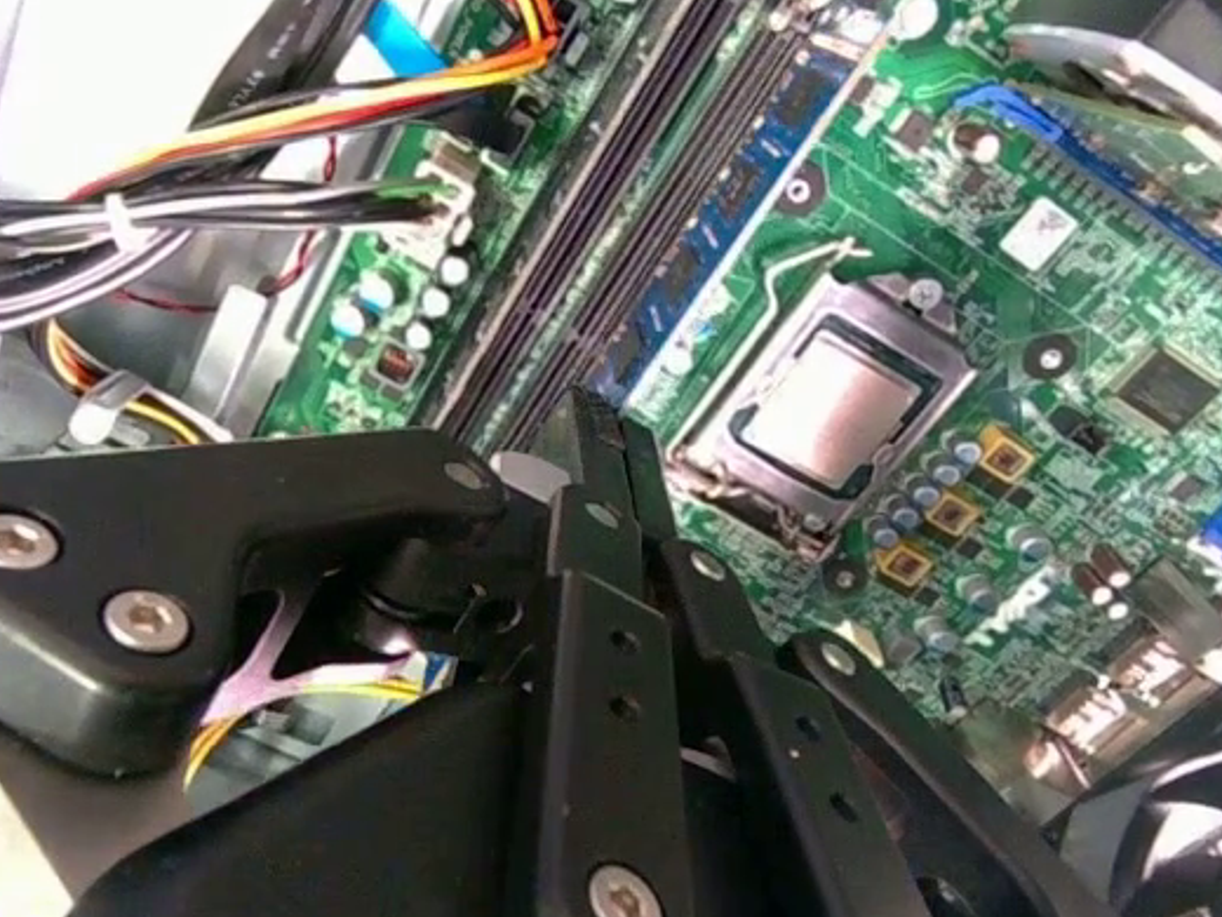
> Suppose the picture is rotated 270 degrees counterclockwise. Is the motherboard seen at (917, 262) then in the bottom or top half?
bottom
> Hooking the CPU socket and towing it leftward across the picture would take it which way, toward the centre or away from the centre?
toward the centre
